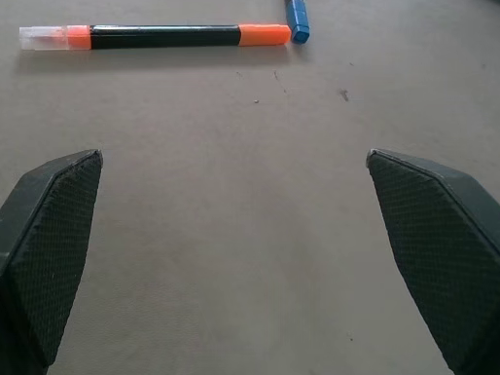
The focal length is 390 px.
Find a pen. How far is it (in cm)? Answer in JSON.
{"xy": [63, 37], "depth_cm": 18.0}
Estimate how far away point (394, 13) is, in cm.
25.8
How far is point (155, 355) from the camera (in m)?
0.11
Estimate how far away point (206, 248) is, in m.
0.13
